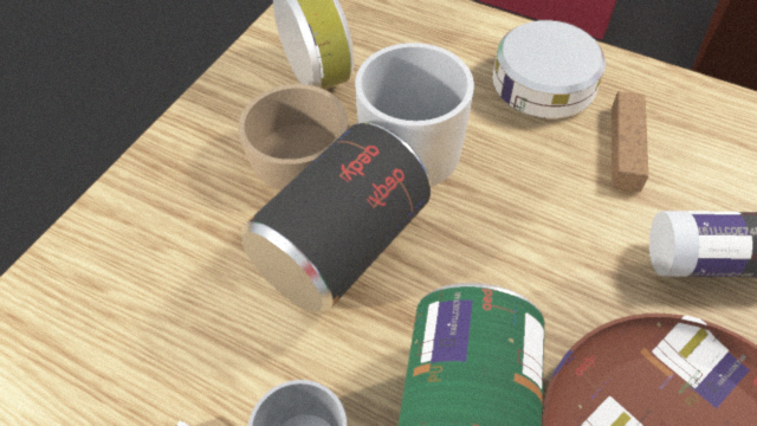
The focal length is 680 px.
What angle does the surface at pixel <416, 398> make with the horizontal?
52 deg
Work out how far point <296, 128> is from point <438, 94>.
11.4 cm
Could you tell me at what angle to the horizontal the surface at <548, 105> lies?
90 deg
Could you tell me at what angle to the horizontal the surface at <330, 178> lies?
5 deg
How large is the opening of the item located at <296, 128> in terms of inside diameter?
7.0 cm
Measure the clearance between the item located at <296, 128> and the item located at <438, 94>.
0.7 cm
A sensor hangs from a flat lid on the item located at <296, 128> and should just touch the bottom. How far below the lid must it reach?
3.5 cm
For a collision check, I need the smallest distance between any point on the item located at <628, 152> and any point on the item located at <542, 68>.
1.5 cm
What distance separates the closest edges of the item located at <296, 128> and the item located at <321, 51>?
0.9 cm
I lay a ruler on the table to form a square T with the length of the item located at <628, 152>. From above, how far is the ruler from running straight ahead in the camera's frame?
79 deg
